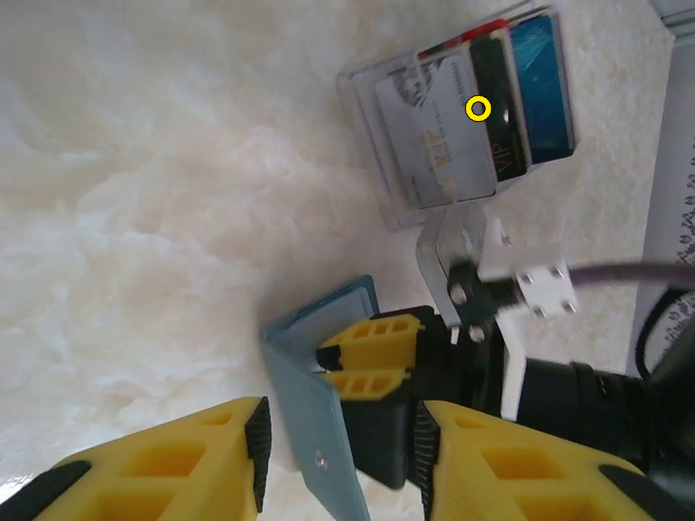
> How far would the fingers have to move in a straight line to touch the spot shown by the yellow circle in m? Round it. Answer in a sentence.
Measured at the fingertips, my distance to the spot shown by the yellow circle is 0.21 metres.
